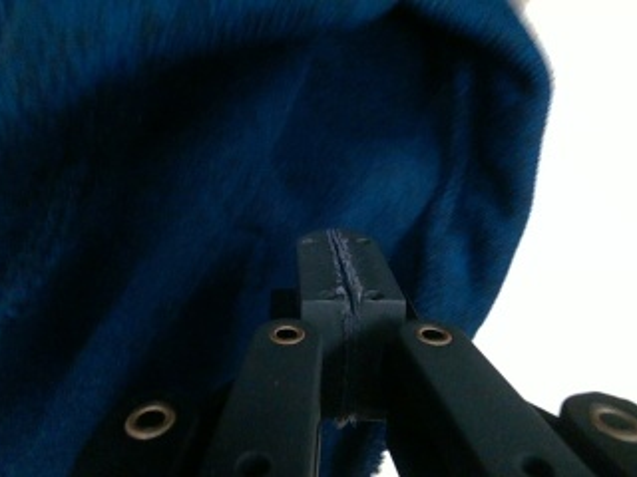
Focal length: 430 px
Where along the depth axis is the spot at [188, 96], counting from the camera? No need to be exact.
Around 14 cm
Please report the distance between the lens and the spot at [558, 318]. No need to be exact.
Around 16 cm
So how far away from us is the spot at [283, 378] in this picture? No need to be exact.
Around 6 cm
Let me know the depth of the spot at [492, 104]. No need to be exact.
Around 16 cm
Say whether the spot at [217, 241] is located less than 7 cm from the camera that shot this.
No
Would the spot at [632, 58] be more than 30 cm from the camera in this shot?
No
